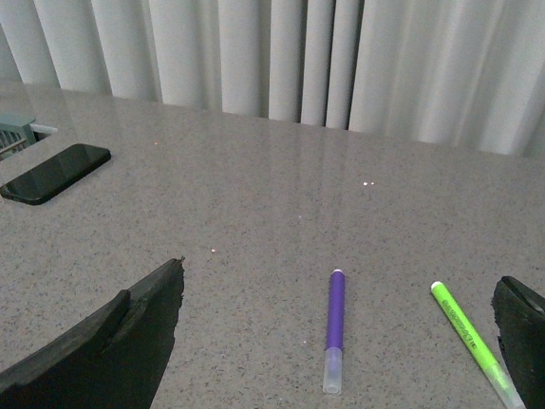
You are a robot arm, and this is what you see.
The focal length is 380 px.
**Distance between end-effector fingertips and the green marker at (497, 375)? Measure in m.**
0.292 meters from the fingertips.

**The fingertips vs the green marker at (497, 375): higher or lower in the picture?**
In the picture, the fingertips appear higher than the green marker at (497, 375).

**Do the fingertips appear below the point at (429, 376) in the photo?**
No.

